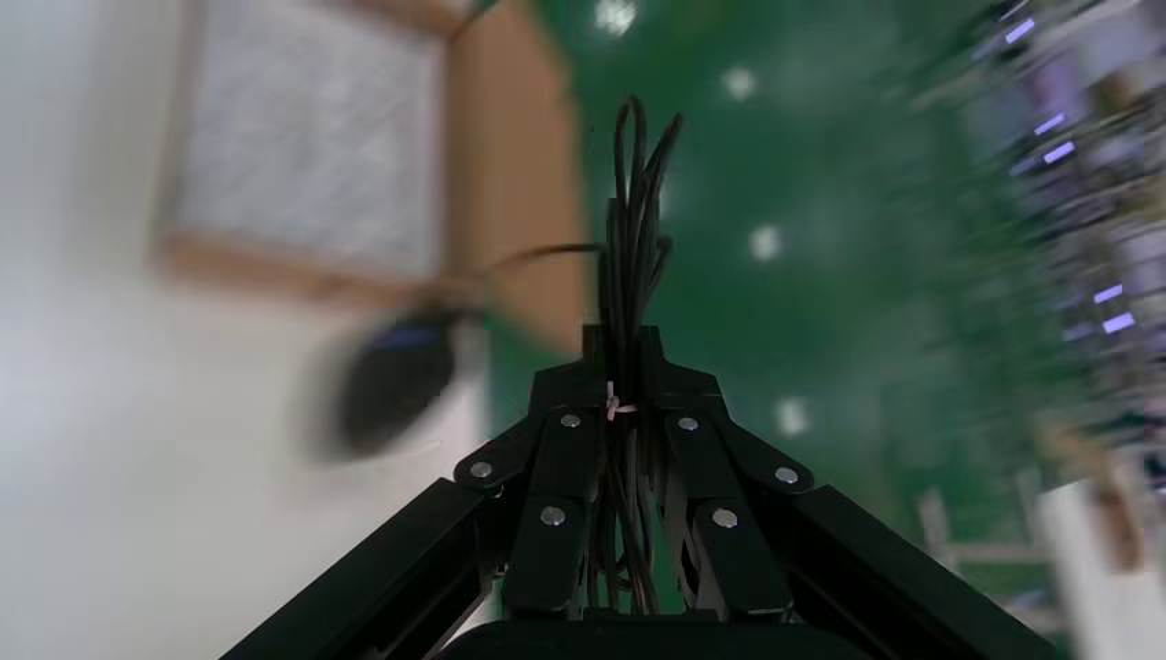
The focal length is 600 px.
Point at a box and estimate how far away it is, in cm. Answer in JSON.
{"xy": [358, 184], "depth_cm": 41.4}
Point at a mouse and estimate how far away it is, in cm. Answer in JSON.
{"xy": [399, 374], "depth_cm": 40.3}
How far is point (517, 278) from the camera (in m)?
0.461
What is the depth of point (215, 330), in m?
0.345
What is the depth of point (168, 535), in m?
0.312
